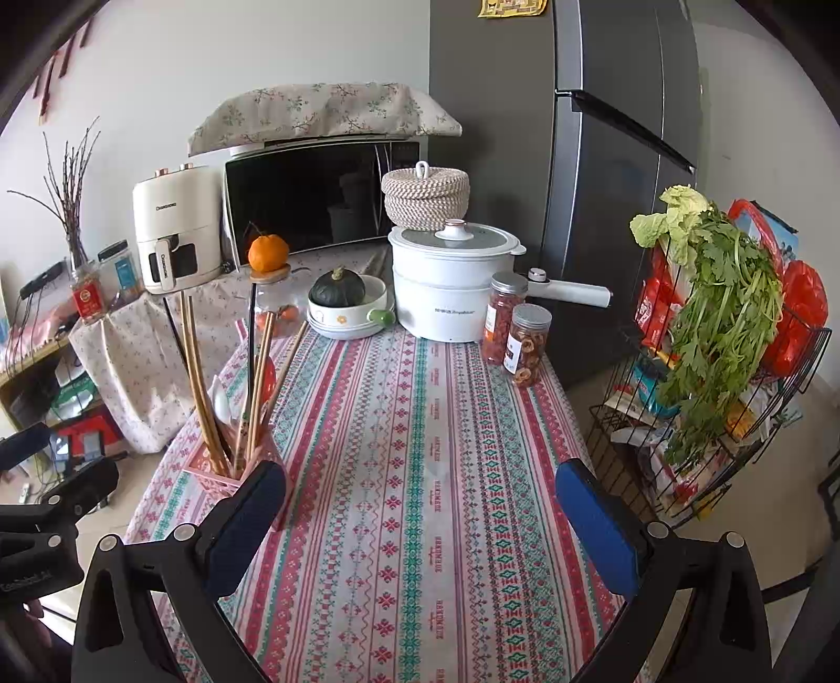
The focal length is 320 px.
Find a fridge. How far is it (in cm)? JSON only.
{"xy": [549, 138], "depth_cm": 50.7}
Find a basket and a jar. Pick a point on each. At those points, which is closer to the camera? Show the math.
Basket: at (421, 195), depth ≈ 49.0 cm
Jar: at (532, 321), depth ≈ 42.2 cm
Depths: 42.2 < 49.0
Closer: jar
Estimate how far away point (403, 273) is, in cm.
52.7
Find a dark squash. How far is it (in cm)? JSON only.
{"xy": [339, 288], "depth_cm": 54.7}
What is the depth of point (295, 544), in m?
0.283
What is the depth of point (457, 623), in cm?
22.0
